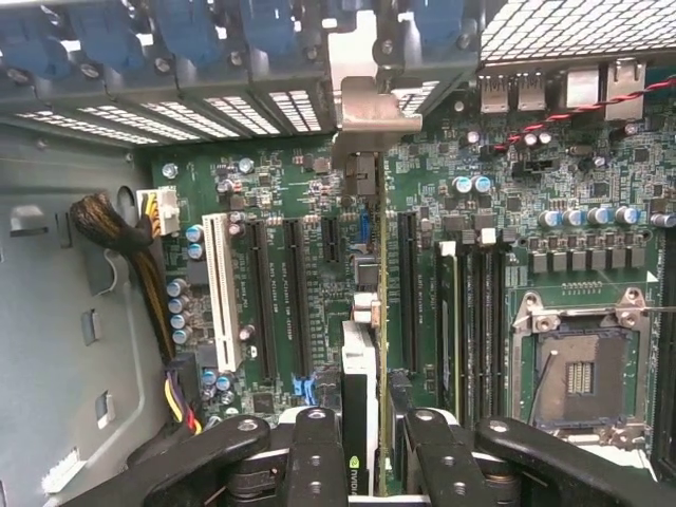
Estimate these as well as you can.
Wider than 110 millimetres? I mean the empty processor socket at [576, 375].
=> no
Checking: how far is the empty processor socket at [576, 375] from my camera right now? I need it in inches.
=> around 9.2 inches
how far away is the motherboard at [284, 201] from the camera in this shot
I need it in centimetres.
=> around 22.7 centimetres
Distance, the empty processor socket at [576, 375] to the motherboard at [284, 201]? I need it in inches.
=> around 7.6 inches
